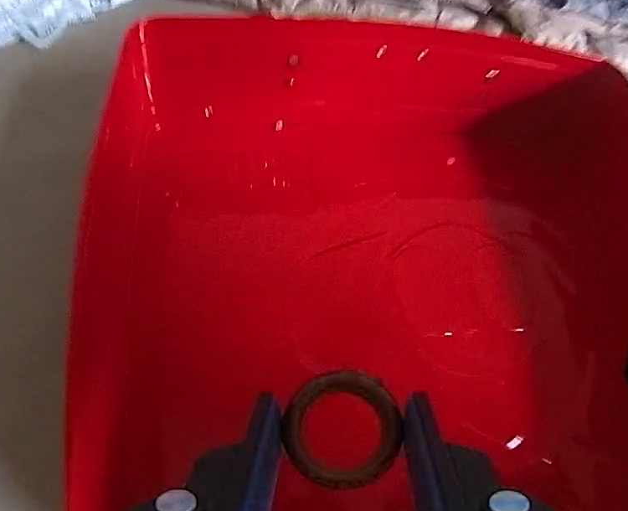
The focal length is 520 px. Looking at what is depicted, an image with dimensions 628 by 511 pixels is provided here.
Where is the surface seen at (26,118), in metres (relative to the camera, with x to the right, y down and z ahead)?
(-0.159, -0.077, 0.246)

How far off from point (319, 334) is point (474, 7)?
260mm

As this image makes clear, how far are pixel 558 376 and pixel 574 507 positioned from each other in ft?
0.197

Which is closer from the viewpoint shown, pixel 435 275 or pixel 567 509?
pixel 567 509

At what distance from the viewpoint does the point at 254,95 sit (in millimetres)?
246

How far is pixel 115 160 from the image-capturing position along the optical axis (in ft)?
0.584

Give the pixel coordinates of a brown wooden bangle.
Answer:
(341, 472)

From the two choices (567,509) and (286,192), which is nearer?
(567,509)

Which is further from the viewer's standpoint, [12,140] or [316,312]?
[12,140]

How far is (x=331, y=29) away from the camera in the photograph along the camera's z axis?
216 mm

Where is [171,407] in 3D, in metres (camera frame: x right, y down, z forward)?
(-0.054, 0.056, 0.183)

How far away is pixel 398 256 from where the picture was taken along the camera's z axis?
9.08 inches

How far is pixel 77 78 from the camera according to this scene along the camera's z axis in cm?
26.5

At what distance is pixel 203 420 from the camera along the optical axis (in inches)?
7.15

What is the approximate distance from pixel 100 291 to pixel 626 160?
253 millimetres

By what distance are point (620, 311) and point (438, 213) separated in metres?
0.109

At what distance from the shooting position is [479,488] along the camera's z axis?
8.3cm

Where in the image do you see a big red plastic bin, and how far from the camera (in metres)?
(341, 196), 0.244 metres

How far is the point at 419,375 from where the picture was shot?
20.2 cm
